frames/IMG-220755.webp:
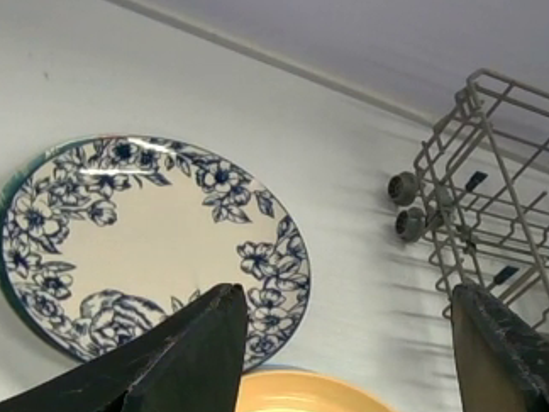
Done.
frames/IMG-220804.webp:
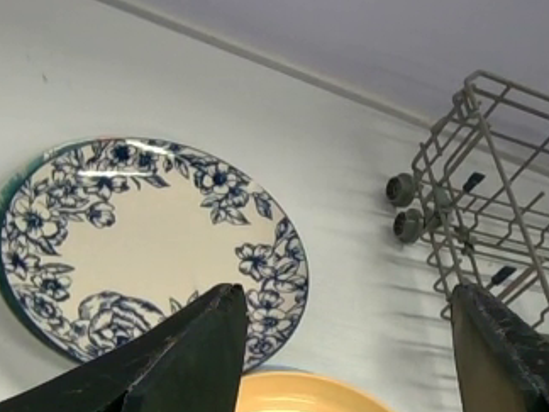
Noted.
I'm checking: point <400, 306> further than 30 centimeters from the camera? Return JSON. {"answer": true}
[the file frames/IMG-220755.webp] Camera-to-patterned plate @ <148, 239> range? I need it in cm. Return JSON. {"answer_cm": 49.3}
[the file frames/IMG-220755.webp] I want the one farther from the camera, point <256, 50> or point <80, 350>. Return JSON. {"answer": "point <256, 50>"}
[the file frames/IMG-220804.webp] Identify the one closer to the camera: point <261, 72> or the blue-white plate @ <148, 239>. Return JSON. {"answer": "blue-white plate @ <148, 239>"}
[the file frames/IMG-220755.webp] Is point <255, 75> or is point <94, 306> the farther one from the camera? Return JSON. {"answer": "point <255, 75>"}
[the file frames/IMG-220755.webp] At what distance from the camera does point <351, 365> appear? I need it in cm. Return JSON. {"answer_cm": 51.1}
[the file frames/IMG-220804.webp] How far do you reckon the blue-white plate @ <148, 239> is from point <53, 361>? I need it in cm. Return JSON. {"answer_cm": 10.6}
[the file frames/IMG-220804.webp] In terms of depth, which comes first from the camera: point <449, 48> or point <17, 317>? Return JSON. {"answer": "point <17, 317>"}
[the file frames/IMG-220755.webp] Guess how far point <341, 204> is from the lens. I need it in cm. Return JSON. {"answer_cm": 62.9}
